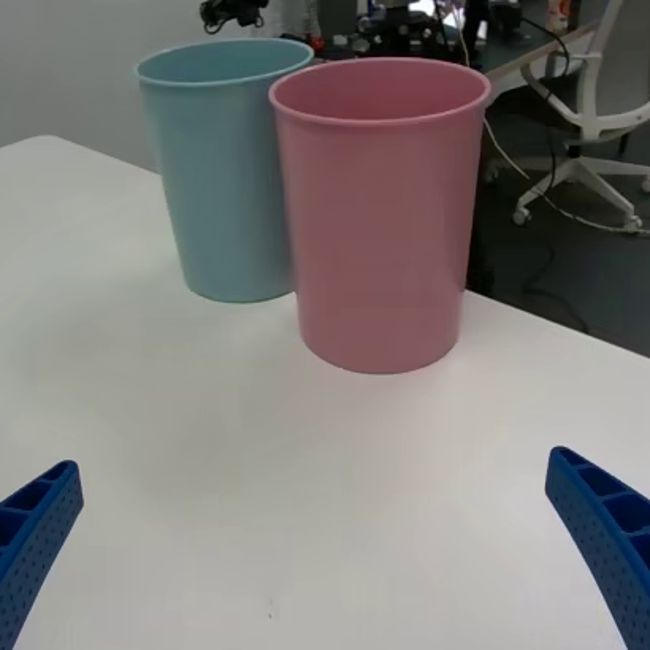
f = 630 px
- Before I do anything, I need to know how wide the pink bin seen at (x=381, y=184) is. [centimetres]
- 14.3 cm
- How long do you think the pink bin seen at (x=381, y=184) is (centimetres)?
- 26.4 cm
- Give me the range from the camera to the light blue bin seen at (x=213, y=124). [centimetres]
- 52.0 cm
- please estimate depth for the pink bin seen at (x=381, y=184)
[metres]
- 0.425 m
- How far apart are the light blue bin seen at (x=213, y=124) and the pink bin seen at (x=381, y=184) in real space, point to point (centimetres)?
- 17.5 cm
